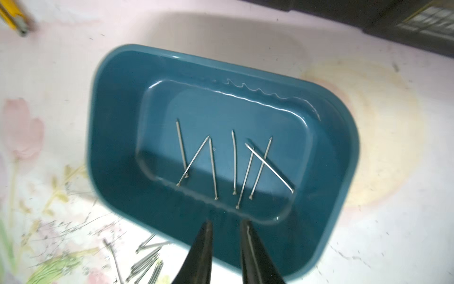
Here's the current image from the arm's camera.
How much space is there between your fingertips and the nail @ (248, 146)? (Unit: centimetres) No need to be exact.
11
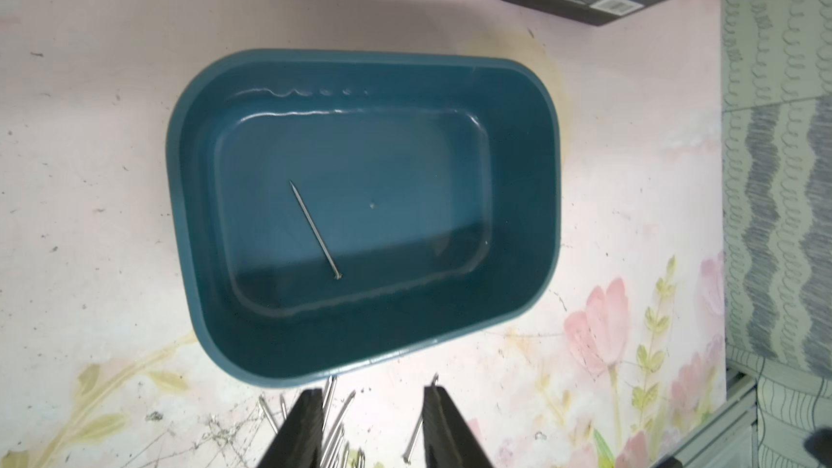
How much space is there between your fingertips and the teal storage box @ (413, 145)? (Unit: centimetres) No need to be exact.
20
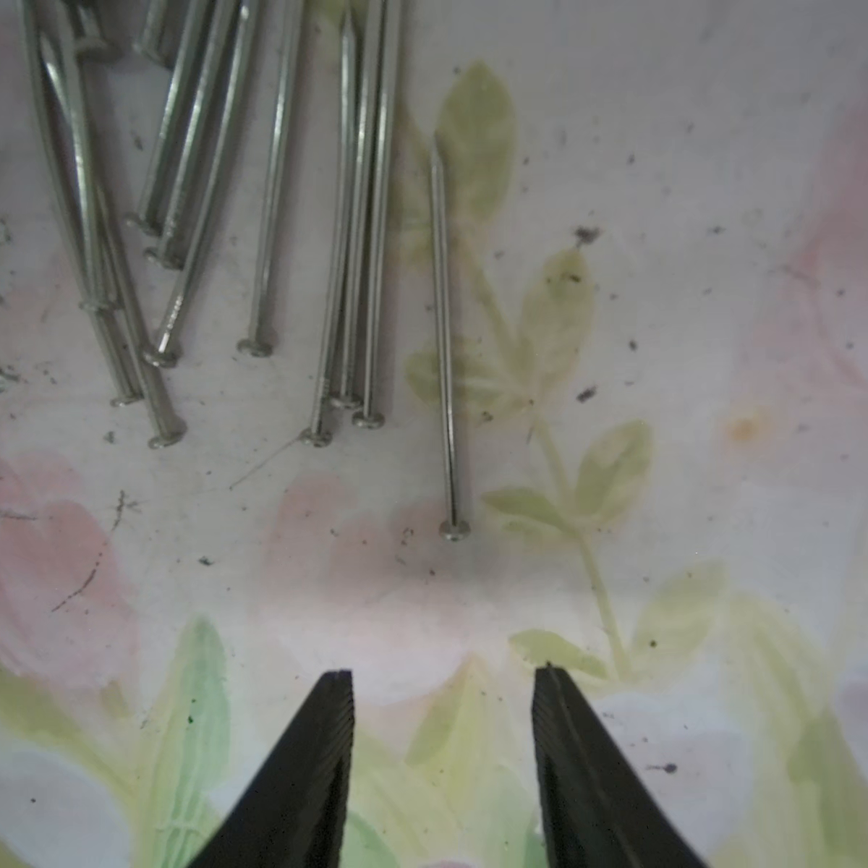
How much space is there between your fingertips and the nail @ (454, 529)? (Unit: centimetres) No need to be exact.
3
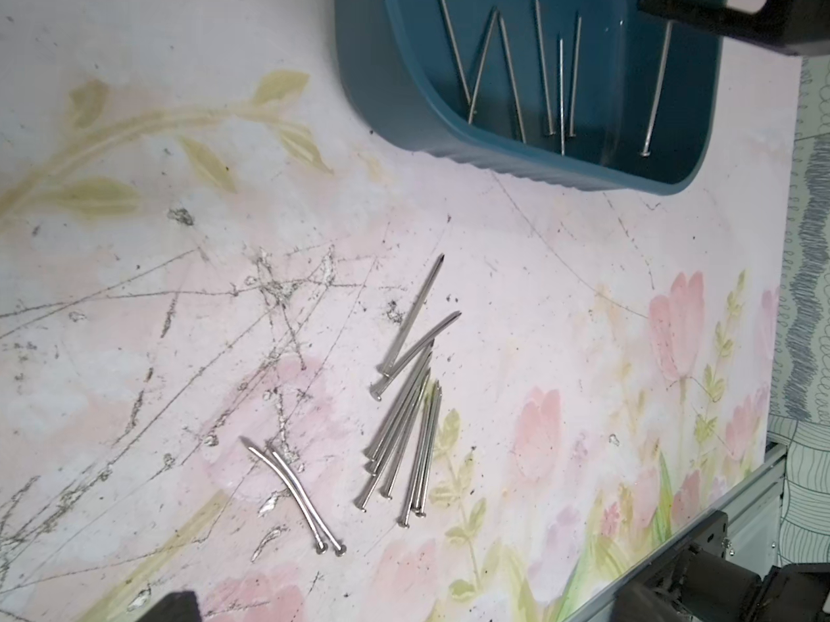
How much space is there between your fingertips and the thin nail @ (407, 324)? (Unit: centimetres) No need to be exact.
17
